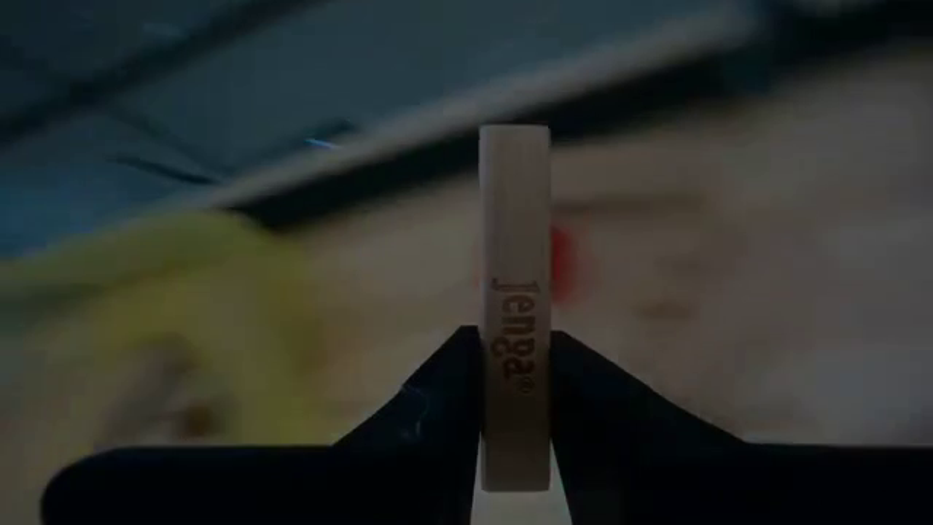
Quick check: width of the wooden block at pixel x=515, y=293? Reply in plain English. About 13 mm.
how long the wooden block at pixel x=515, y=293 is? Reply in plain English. Probably 76 mm.
